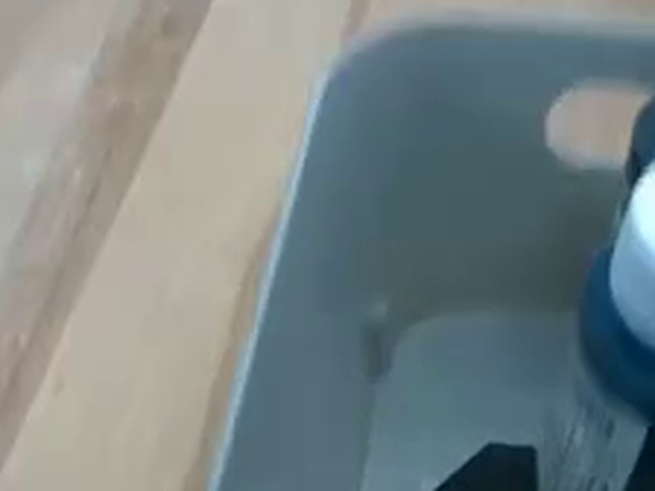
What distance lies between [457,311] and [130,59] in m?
0.133

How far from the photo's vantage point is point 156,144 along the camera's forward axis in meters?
0.273

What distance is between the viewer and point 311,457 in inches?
6.39

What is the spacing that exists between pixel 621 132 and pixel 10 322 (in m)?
0.165

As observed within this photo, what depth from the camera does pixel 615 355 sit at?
123mm

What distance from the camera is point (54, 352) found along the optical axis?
0.230 metres

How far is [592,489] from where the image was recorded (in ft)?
0.475

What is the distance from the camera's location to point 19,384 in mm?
226

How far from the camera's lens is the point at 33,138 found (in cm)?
27.8

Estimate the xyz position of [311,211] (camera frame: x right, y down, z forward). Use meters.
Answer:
(-0.002, -0.005, 0.157)

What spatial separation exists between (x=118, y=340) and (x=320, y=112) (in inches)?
3.78

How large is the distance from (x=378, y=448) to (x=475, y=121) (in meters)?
0.073

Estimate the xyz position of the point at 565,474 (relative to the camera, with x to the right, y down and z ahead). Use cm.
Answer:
(4.0, 3.8, 15.2)

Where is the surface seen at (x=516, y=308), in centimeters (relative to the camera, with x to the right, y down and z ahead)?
(4.5, 1.5, 22.1)

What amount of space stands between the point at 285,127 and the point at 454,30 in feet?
0.359

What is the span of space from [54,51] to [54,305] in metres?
0.096

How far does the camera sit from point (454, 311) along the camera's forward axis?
223 millimetres

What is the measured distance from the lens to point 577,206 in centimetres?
19.2
